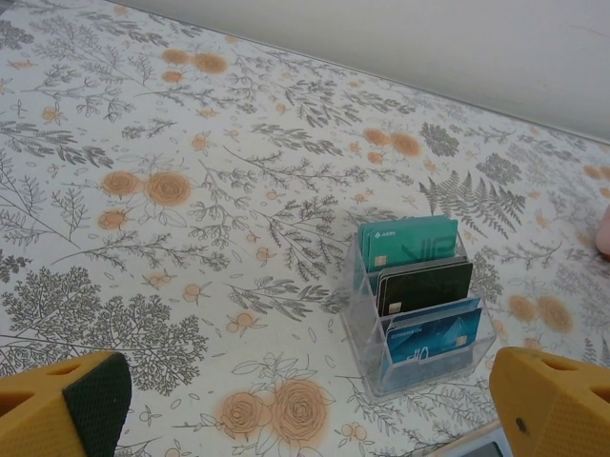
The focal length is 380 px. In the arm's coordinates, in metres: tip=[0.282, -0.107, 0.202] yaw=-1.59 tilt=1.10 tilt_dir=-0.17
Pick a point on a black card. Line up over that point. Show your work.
Black card: at (412, 290)
Going straight down, the gripper lands at: (228, 450)
Gap right in the picture ≈ 0.124 m
Gap up in the picture ≈ 0.105 m
Picture right, in the arm's axes = (cos(yaw), sin(yaw)) = (cos(-1.59), sin(-1.59)) = (-0.019, -1.000)
Picture up, in the arm's axes = (-sin(yaw), cos(yaw)) = (1.000, -0.019)
Move = gap right × picture right + gap up × picture up = 0.124 × (-0.019, -1.000) + 0.105 × (1.000, -0.019) = (0.103, -0.126) m
Goal = tip + move = (0.282, -0.107) + (0.103, -0.126) = (0.385, -0.233) m
Distance to move = √(0.103² + (-0.126)²) = 0.163 m
Lined up before the move (within 0.02 m)? 0.163 ≥ 0.02, so no
